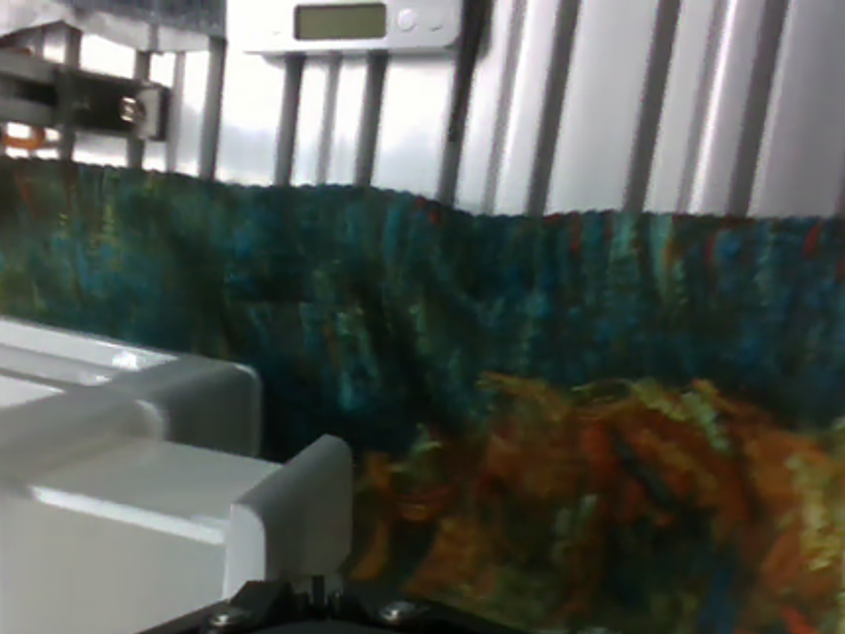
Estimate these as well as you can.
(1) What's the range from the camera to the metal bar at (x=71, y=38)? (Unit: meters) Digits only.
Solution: 0.440
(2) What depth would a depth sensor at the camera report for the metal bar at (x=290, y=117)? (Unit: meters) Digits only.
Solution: 0.413
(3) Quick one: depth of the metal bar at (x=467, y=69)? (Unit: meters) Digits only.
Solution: 0.387
